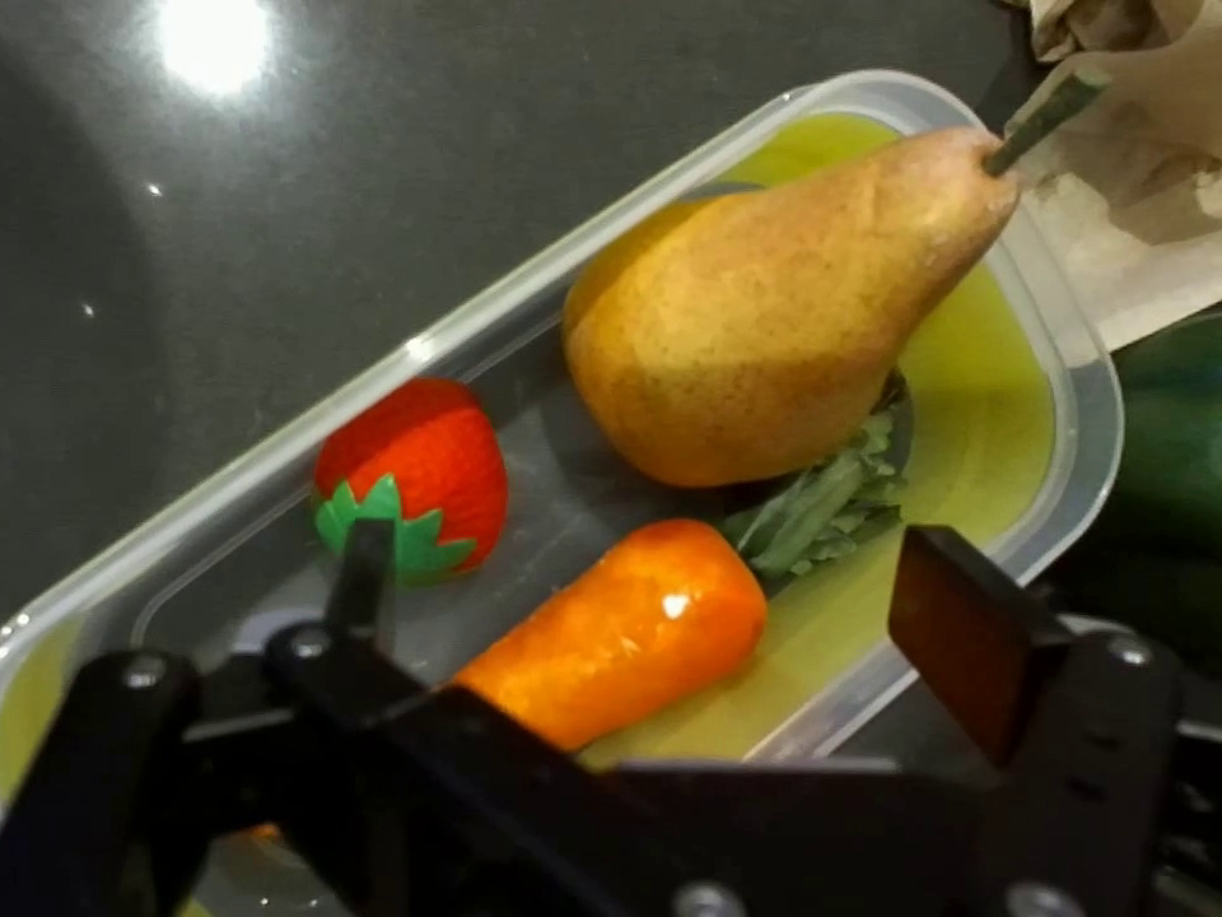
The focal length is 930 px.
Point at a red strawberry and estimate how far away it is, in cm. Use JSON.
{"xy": [411, 466], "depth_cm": 19.0}
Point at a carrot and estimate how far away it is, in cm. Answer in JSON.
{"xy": [649, 628], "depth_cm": 20.4}
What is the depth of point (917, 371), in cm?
24.3
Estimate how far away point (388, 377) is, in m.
0.176
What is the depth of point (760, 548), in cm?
22.7
